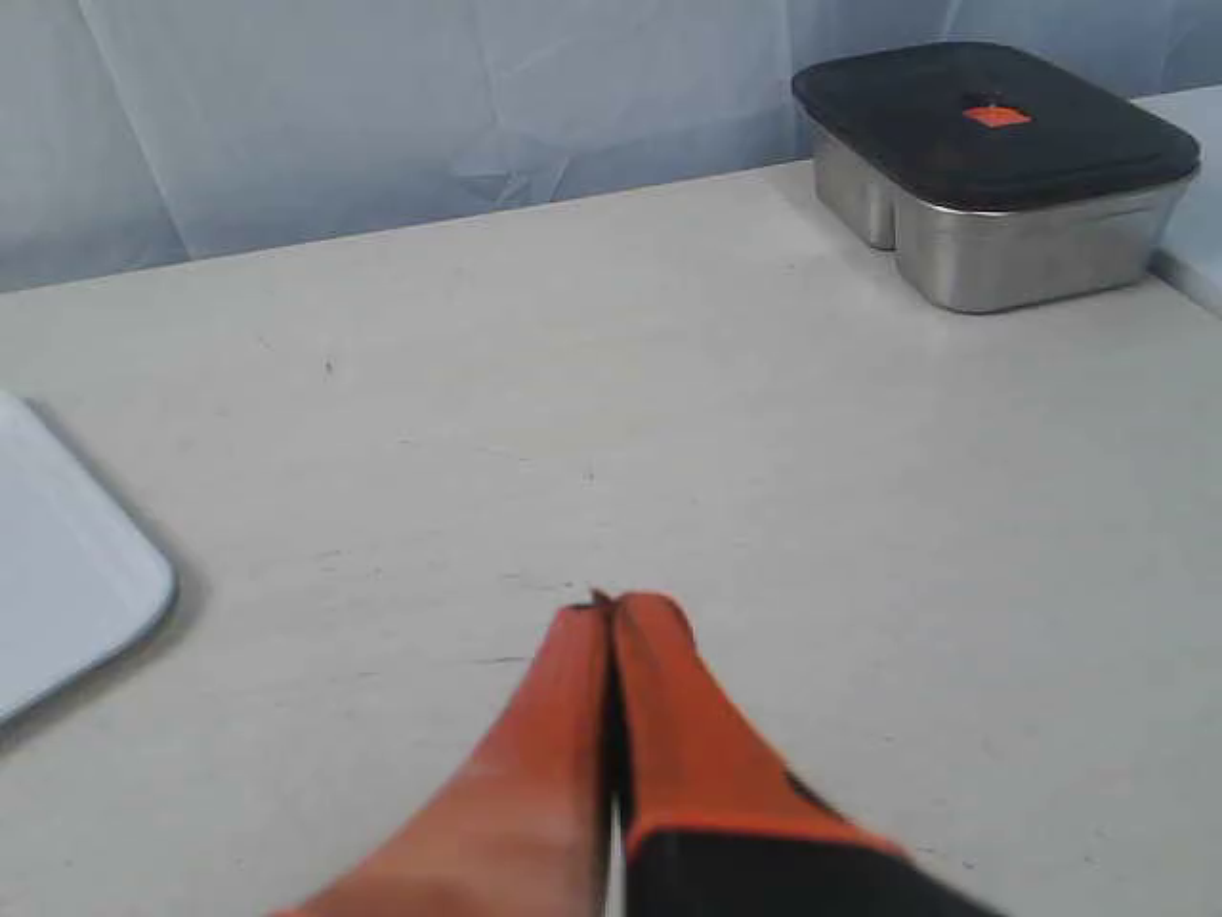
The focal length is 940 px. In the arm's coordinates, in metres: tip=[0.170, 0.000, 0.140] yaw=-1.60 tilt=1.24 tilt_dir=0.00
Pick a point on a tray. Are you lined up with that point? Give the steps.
Tray: pixel (67, 585)
Going straight down, the gripper lands: below the image
Error right in the image ≈ -0.233 m
Error up in the image ≈ 0.187 m
Image right, in the arm's axes = (cos(yaw), sin(yaw)) = (cos(-1.60), sin(-1.60)) = (-0.029, -1.000)
Image up, in the arm's axes = (-sin(yaw), cos(yaw)) = (1.000, -0.029)
Move = error right × image right + error up × image up = -0.233 × (-0.029, -1.000) + 0.187 × (1.000, -0.029) = (0.194, 0.228) m
New position = tip + move = (0.170, 0.000) + (0.194, 0.228) = (0.364, 0.228) m
Length of the move = √(0.194² + 0.228²) = 0.299 m
Lined up (within 0.02 m)? 0.299 ≥ 0.02, so no
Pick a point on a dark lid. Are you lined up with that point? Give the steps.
Dark lid: pixel (991, 169)
Going straight down, the gripper lands: below the image
Error right in the image ≈ 0.181 m
Error up in the image ≈ 0.364 m
Image right, in the arm's axes = (cos(yaw), sin(yaw)) = (cos(-1.60), sin(-1.60)) = (-0.029, -1.000)
Image up, in the arm's axes = (-sin(yaw), cos(yaw)) = (1.000, -0.029)
Move = error right × image right + error up × image up = 0.181 × (-0.029, -1.000) + 0.364 × (1.000, -0.029) = (0.359, -0.192) m
New position = tip + move = (0.170, 0.000) + (0.359, -0.192) = (0.529, -0.192) m
Length of the move = √(0.359² + (-0.192)²) = 0.407 m
Lined up (within 0.02 m)? 0.407 ≥ 0.02, so no
